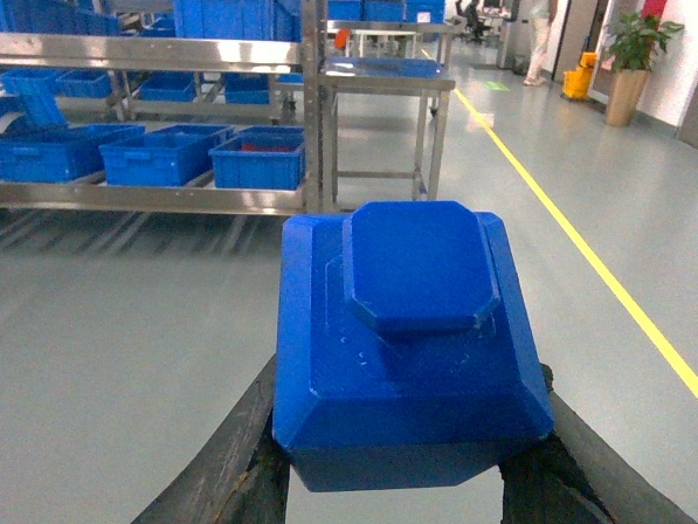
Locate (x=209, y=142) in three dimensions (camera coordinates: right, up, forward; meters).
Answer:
(-0.664, 0.573, 2.281)

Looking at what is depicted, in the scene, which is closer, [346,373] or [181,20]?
[346,373]

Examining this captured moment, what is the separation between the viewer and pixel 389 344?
0.070 meters

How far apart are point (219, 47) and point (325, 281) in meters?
1.785

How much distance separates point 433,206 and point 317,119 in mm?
1907

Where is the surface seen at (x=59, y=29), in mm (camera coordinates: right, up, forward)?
(-1152, 925, 1913)

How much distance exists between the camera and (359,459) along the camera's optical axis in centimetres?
7.5

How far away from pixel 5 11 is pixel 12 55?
0.451ft

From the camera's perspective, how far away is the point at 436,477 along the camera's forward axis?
8.3 cm

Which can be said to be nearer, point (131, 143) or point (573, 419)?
point (573, 419)

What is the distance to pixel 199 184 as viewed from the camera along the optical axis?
6.558 ft

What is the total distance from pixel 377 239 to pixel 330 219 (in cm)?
2.1

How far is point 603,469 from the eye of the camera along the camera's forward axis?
0.209 feet

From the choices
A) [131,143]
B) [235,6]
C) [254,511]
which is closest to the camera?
[254,511]

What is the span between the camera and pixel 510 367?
0.068 meters

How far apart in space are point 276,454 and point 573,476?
43 millimetres

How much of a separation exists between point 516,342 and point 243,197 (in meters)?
1.919

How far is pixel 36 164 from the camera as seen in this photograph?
6.577 ft

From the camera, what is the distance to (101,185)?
1.928 m

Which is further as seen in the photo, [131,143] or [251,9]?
[131,143]

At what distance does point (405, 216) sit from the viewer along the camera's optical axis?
73 millimetres

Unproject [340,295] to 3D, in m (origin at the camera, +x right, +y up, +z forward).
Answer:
(-0.001, -0.005, 0.075)

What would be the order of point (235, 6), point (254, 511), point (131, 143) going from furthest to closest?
point (131, 143)
point (235, 6)
point (254, 511)
